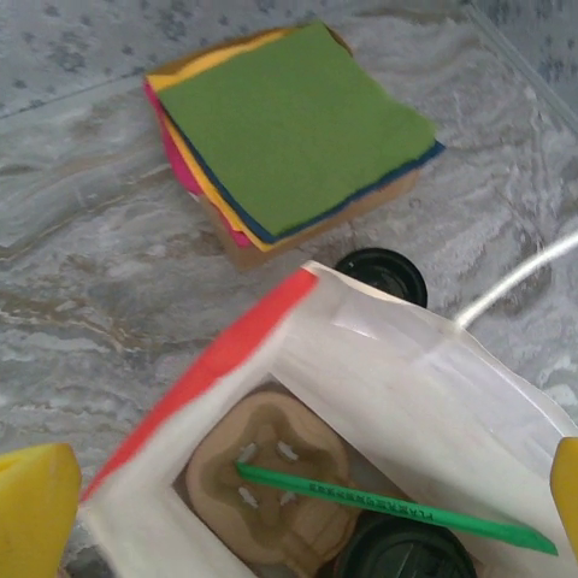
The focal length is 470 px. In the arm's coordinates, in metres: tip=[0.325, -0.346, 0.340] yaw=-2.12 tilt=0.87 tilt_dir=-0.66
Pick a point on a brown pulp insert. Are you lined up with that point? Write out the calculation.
Brown pulp insert: pixel (271, 520)
Where the gripper would land, going straight down: (261, 491)
Gap right in the picture ≈ 0.009 m
Gap up in the picture ≈ -0.022 m
Picture right, in the arm's axes = (cos(yaw), sin(yaw)) = (cos(-2.12), sin(-2.12)) = (-0.522, -0.853)
Picture up, in the arm's axes = (-sin(yaw), cos(yaw)) = (0.853, -0.522)
Move = gap right · picture right + gap up · picture up = 0.009 · (-0.522, -0.853) + (-0.022) · (0.853, -0.522) = (-0.023, 0.004) m
Goal = tip + move = (0.325, -0.346) + (-0.023, 0.004) = (0.302, -0.342) m
Distance to move = √((-0.023)² + 0.004²) = 0.023 m
Lined up (within 0.02 m)? 0.023 ≥ 0.02, so no
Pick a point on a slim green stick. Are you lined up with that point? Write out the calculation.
Slim green stick: pixel (396, 506)
Where the gripper would land, going straight down: (261, 491)
Gap right in the picture ≈ 0.081 m
Gap up in the picture ≈ -0.010 m
Picture right, in the arm's axes = (cos(yaw), sin(yaw)) = (cos(-2.12), sin(-2.12)) = (-0.522, -0.853)
Picture up, in the arm's axes = (-sin(yaw), cos(yaw)) = (0.853, -0.522)
Move = gap right · picture right + gap up · picture up = 0.081 · (-0.522, -0.853) + (-0.010) · (0.853, -0.522) = (-0.051, -0.064) m
Goal = tip + move = (0.325, -0.346) + (-0.051, -0.064) = (0.274, -0.410) m
Distance to move = √((-0.051)² + (-0.064)²) = 0.082 m
Lined up (within 0.02 m)? 0.082 ≥ 0.02, so no
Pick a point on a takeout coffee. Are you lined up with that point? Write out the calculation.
Takeout coffee: pixel (402, 554)
Where the gripper would land, going straight down: (261, 491)
Gap right in the picture ≈ 0.084 m
Gap up in the picture ≈ -0.037 m
Picture right, in the arm's axes = (cos(yaw), sin(yaw)) = (cos(-2.12), sin(-2.12)) = (-0.522, -0.853)
Picture up, in the arm's axes = (-sin(yaw), cos(yaw)) = (0.853, -0.522)
Move = gap right · picture right + gap up · picture up = 0.084 · (-0.522, -0.853) + (-0.037) · (0.853, -0.522) = (-0.075, -0.052) m
Goal = tip + move = (0.325, -0.346) + (-0.075, -0.052) = (0.250, -0.398) m
Distance to move = √((-0.075)² + (-0.052)²) = 0.091 m
Lined up (within 0.02 m)? 0.091 ≥ 0.02, so no
